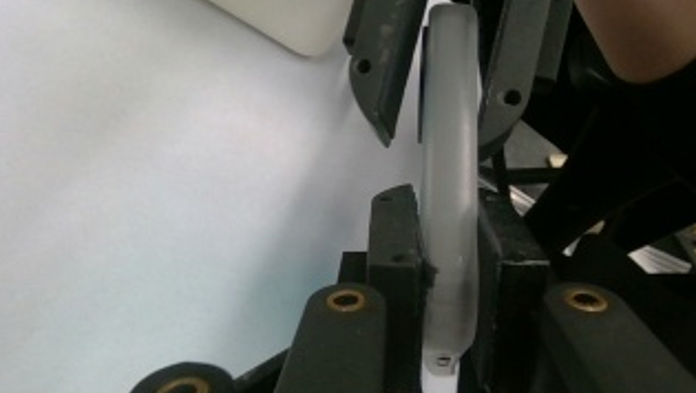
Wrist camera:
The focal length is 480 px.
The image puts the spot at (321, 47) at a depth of 320 mm.
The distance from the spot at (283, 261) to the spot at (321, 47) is 152 mm.
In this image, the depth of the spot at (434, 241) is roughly 91 mm.
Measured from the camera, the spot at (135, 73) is 260 mm away.
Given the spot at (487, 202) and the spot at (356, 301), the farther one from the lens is the spot at (487, 202).
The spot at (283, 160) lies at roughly 275 mm from the camera.
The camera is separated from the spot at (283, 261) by 242 mm.
